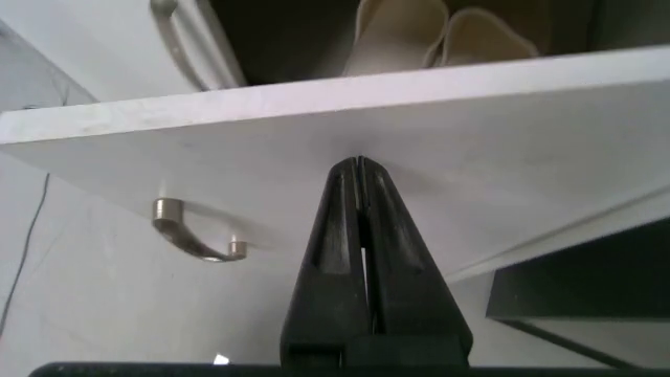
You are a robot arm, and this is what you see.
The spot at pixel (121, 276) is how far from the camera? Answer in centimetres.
Around 100.4 centimetres.
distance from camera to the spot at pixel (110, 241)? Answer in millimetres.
1040 millimetres or so.
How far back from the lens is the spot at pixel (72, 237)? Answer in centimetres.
Maybe 105.6 centimetres.
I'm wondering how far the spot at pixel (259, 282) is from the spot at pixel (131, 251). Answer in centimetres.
Around 40.9 centimetres.
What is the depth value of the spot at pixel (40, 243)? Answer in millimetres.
The camera is 1062 millimetres from the spot at pixel (40, 243).
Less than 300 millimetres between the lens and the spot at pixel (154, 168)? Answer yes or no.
yes
